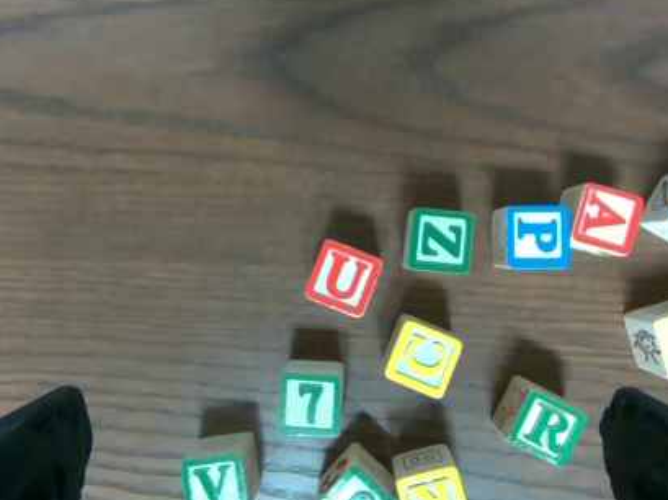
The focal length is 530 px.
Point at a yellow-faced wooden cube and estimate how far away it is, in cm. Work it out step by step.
Location: (423, 352)
Edge pixels: (390, 344), (453, 369)
Span in pixels = √((453 - 390)² + (369 - 344)²) = 68 px
Real span ≈ 3.3 cm
Distance = focal length × real span / span in pixels = 530 × 3.3 / 68 = 25.7 cm
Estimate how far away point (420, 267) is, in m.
0.255
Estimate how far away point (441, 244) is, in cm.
25.6
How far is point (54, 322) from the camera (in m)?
0.290
